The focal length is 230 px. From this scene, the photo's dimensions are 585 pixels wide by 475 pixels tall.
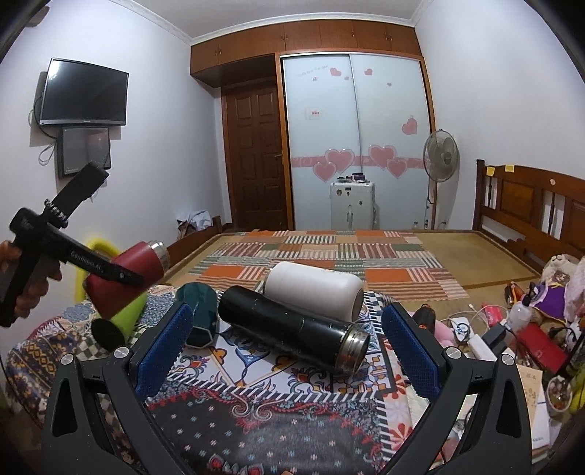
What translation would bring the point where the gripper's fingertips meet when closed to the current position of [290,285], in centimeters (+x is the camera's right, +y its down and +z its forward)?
(0.5, 2.4, 18.1)

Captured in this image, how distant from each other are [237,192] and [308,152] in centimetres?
123.9

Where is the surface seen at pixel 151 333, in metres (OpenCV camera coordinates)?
(-0.058, 0.039, 0.079)

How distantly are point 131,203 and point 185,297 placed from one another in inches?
59.88

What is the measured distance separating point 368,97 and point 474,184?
127.5cm

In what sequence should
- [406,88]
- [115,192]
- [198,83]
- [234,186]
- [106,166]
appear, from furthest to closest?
[234,186] → [198,83] → [406,88] → [115,192] → [106,166]

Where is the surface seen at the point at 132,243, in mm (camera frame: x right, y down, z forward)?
(-1133, 9, 1400)

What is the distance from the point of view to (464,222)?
4.637ft

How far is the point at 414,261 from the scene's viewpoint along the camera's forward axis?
90.1 centimetres

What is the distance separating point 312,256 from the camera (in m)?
1.064

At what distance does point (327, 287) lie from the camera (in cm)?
28.5

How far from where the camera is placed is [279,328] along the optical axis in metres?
0.250

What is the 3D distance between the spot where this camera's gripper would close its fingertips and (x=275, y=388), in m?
0.154

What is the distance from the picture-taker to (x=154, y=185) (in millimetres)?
1641

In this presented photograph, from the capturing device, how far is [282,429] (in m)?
0.162

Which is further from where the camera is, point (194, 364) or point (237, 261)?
point (237, 261)

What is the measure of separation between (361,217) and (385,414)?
5.725ft

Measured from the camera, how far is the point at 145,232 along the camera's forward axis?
154.4cm

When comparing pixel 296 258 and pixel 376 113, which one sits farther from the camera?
pixel 376 113

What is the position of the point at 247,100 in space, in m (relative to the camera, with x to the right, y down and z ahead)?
(-0.503, -1.851, 2.500)

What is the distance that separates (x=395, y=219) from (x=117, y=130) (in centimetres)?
257.0

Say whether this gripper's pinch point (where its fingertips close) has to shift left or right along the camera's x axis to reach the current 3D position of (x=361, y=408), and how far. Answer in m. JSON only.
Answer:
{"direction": "right", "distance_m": 0.076}

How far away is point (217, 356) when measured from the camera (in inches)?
10.53

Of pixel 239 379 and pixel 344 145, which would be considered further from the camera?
pixel 344 145

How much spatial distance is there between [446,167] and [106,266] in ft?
6.506

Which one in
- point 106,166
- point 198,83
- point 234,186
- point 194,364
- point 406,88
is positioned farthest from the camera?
point 234,186

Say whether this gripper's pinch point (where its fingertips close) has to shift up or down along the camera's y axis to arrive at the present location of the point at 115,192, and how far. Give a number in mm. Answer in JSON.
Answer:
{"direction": "up", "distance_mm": 381}
